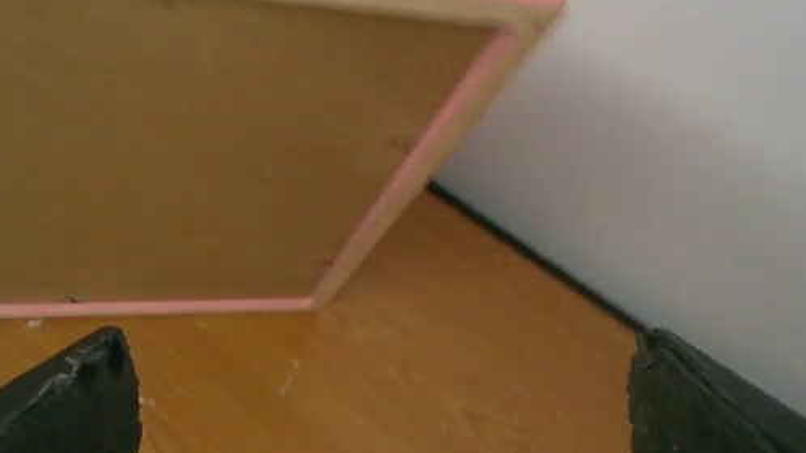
how much further does the gripper need to advance to be level with the board at <133, 107>
Use centimeters. Return JSON.

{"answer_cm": 18.5}

In order to align with the board at <133, 107>, should the arm translate left or right? Return JSON.

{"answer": "left"}

